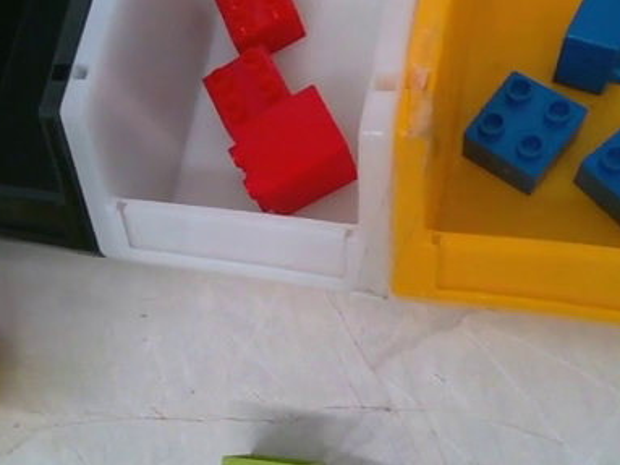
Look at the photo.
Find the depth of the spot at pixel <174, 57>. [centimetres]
27.9
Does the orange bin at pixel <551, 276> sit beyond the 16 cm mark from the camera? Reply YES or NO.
YES
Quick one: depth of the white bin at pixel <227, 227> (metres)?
0.237
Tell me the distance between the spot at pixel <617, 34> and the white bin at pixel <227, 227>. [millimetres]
151
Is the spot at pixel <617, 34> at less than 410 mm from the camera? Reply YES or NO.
YES
